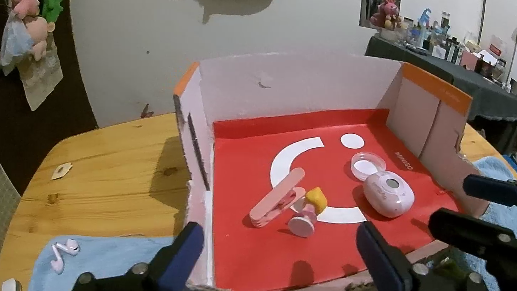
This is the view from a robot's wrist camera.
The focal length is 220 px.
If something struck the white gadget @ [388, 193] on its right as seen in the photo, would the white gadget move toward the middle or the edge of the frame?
The middle
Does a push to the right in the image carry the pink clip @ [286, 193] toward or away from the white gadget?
Toward
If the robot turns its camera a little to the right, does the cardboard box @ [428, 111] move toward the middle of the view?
Yes
